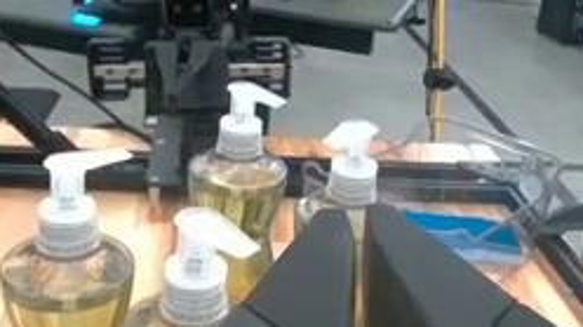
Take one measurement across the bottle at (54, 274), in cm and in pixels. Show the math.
Actual size ≈ 6.0 cm
Endpoints: (1, 274), (132, 274)
Apparent size = 132 - 1 = 131 px
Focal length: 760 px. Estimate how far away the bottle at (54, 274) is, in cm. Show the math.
Distance from the camera = focal length · actual size / apparent size = 760 · 6.0 / 131 = 34.8 cm
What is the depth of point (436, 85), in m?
1.465
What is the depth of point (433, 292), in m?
0.078
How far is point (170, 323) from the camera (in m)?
0.313
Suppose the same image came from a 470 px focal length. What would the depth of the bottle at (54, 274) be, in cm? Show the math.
Distance from the camera = focal length · actual size / apparent size = 470 · 6.0 / 131 = 21.5 cm
